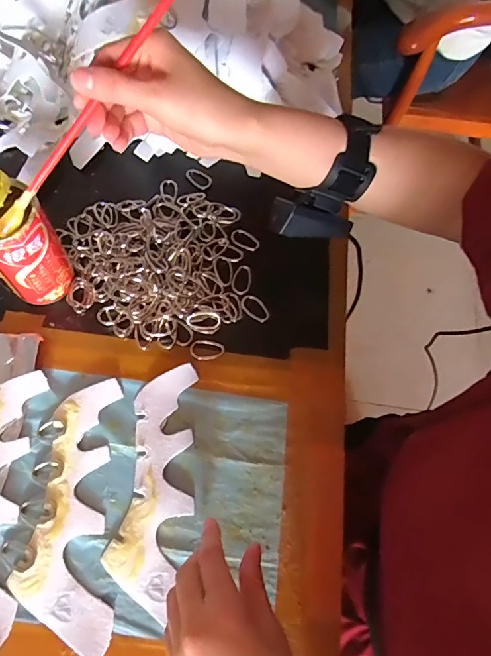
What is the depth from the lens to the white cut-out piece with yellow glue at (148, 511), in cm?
38.1
